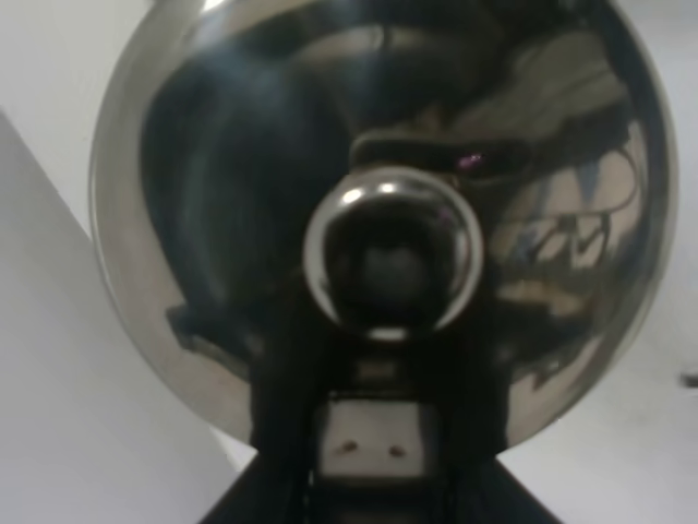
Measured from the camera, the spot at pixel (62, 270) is 44 cm away.
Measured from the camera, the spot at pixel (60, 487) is 40 cm away.
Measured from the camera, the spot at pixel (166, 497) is 45 cm away.
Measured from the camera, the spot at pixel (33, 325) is 42 cm away.
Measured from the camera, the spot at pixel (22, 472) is 39 cm away.
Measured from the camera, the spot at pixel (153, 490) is 44 cm away.
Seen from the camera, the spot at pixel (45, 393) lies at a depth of 41 cm.
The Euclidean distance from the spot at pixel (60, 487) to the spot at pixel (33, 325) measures 10 cm.
